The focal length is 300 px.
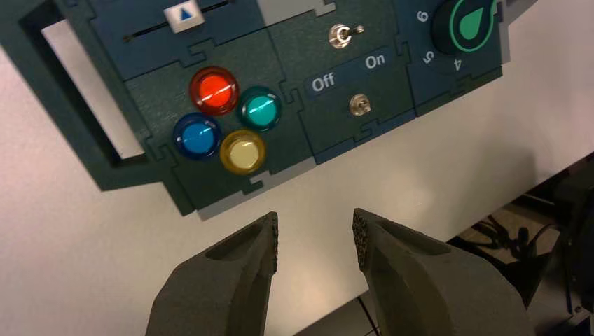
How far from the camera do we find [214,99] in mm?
200

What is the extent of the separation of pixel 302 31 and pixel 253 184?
0.12 m

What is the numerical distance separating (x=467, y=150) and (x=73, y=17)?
16.97 inches

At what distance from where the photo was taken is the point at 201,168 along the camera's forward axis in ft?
0.72

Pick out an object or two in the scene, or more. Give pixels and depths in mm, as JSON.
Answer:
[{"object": "bottom switch", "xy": [360, 105], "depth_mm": 241}, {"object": "white cap", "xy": [185, 14], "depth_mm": 177}]

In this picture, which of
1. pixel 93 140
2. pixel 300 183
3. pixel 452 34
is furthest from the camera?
pixel 300 183

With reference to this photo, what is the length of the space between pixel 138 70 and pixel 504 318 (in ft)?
0.70

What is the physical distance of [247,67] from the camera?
0.689 ft

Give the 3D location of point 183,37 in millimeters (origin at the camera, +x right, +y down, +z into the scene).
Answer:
(-72, -85, 192)

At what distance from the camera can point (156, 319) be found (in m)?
0.07

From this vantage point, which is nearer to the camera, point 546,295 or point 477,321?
point 477,321

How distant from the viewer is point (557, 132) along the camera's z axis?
1.477 feet

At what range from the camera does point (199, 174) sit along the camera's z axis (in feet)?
0.72

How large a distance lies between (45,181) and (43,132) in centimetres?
4.3

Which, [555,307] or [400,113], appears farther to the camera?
[555,307]

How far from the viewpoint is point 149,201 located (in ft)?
0.96

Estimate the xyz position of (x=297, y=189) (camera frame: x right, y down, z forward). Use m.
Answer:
(0.001, 0.022, 0.342)

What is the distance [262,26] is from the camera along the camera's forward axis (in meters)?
0.21
